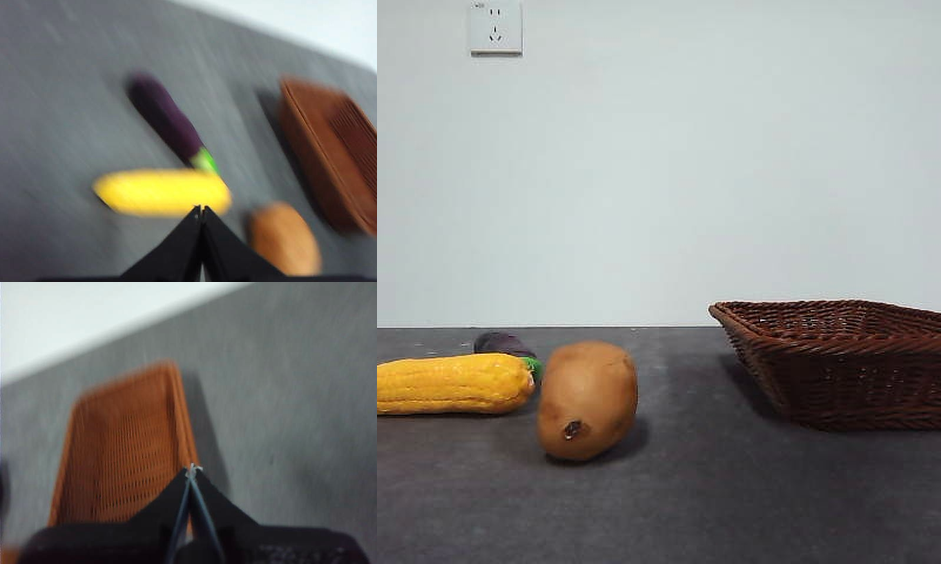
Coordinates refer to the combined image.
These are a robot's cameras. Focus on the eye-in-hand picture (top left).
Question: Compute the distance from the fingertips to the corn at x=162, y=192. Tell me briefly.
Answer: About 163 mm.

